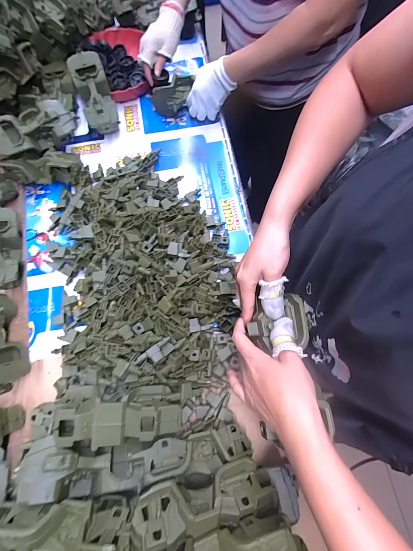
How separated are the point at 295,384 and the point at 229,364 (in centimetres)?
23.6

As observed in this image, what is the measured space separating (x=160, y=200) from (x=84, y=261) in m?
0.20

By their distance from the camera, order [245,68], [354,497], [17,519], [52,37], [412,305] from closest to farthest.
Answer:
[412,305], [354,497], [17,519], [245,68], [52,37]

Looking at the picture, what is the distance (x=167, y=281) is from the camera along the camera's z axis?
1.445ft

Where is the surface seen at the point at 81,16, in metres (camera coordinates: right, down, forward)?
(-0.333, -0.692, 0.653)

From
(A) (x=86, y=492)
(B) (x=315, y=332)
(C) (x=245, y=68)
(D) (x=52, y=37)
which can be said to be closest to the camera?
(B) (x=315, y=332)

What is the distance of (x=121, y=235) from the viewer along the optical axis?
46.0cm

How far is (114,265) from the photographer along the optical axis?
442mm

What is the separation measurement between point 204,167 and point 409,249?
20.94 inches

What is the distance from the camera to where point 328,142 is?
0.28 m

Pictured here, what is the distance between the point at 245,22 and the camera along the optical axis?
494mm

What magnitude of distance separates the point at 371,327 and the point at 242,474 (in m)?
0.31

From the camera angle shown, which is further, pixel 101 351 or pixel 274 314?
pixel 101 351

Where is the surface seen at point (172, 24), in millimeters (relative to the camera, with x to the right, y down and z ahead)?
(-81, -588, 573)

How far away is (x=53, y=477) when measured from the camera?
0.34m

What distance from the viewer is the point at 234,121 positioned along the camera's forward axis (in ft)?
2.21

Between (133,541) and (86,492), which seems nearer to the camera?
(133,541)

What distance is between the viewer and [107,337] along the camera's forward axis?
0.42 meters

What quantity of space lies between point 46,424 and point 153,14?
102.5 cm

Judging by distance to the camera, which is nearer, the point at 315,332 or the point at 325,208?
the point at 325,208

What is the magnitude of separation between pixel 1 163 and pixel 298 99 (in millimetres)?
708

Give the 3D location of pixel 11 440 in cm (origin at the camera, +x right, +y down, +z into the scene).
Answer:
(-34.8, 29.4, 43.6)

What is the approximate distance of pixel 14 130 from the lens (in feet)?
1.72
